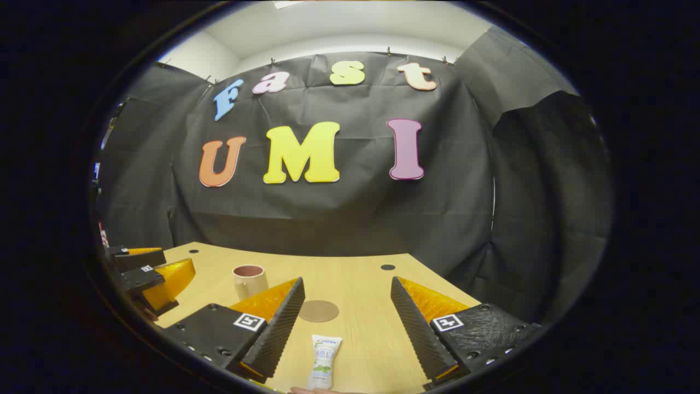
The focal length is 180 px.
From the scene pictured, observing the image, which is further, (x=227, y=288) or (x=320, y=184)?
(x=320, y=184)

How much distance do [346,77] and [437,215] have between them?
0.939 m

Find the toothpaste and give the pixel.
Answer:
(325, 369)

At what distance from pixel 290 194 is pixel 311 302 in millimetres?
499

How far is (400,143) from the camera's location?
26.40 inches

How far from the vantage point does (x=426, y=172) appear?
672 millimetres

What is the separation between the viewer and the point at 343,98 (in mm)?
744

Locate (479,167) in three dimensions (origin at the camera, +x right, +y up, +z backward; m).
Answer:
(0.566, 0.168, -0.609)

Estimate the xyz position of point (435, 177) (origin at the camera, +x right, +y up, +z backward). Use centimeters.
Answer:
(35.1, 11.5, -66.8)

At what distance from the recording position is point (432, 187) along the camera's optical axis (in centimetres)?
67.0

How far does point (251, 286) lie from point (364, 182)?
0.564 meters

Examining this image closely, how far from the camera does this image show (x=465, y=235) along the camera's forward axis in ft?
2.056

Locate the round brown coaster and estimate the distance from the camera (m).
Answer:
(319, 311), 0.302 m

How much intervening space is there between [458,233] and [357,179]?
503 millimetres

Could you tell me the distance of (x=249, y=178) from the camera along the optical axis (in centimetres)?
70.1

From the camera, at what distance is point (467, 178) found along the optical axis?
24.87 inches

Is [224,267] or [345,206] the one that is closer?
[224,267]

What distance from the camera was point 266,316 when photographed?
74 millimetres

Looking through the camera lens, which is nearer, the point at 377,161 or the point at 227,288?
the point at 227,288
